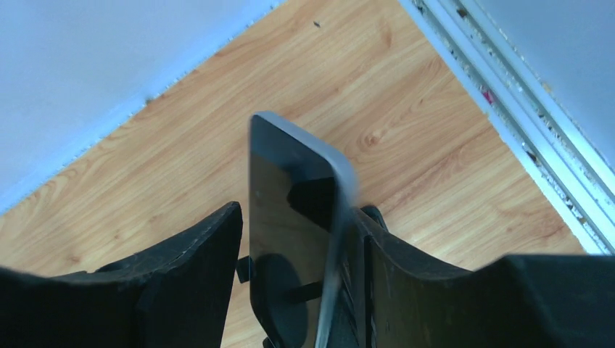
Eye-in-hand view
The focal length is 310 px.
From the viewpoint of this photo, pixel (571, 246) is 224 mm away.
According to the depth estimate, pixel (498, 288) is 33 mm from the camera.
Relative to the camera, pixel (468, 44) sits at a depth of 266 mm.
